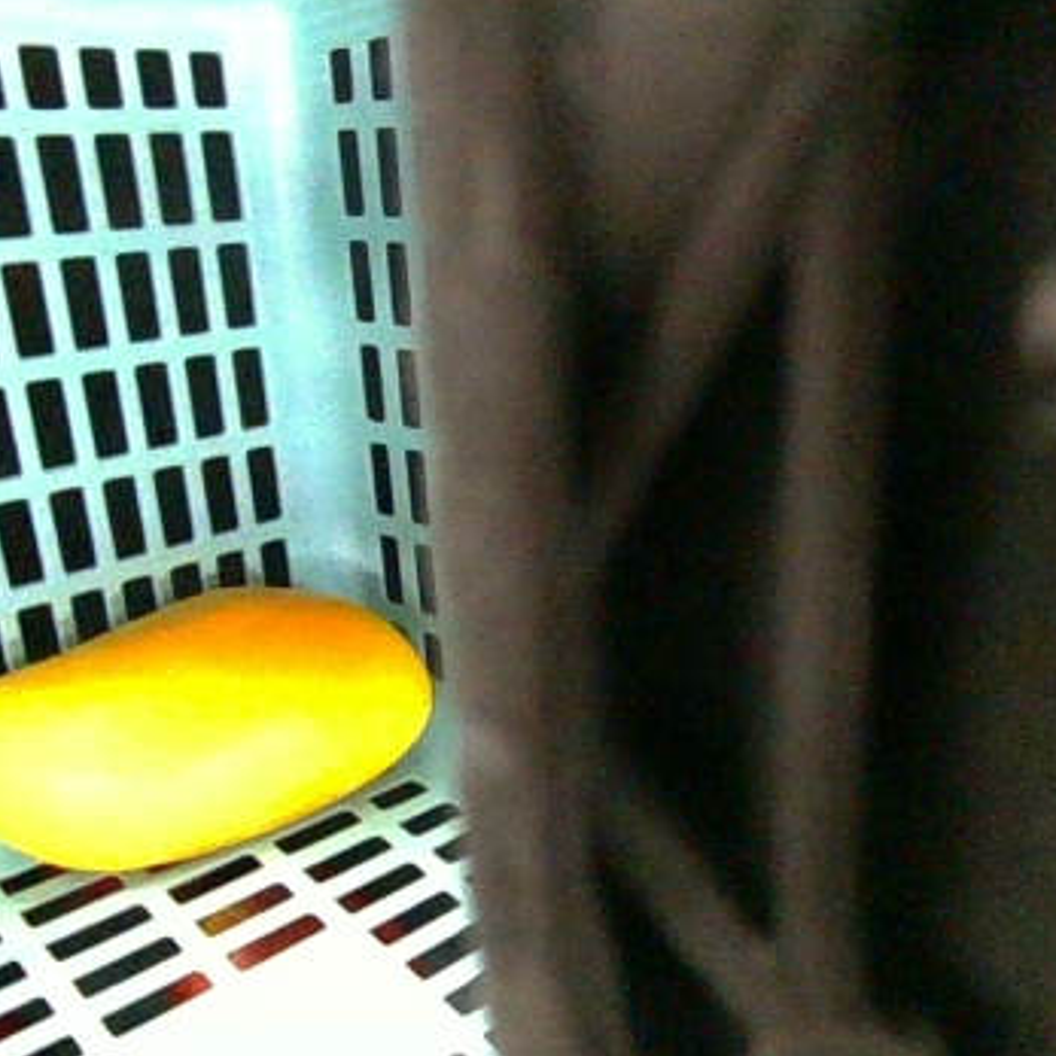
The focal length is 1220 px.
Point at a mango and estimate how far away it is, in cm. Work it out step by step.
Location: (193, 728)
Endpoints: (140, 622), (232, 844)
Size in the image = sqrt((232 - 140)**2 + (844 - 622)**2) = 240 px
Actual size ~ 5.7 cm
Distance = focal length * actual size / size in the image = 1220 * 5.7 / 240 = 29.0 cm
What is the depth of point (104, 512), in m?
0.296
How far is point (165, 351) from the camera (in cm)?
29.5
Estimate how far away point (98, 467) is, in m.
0.292
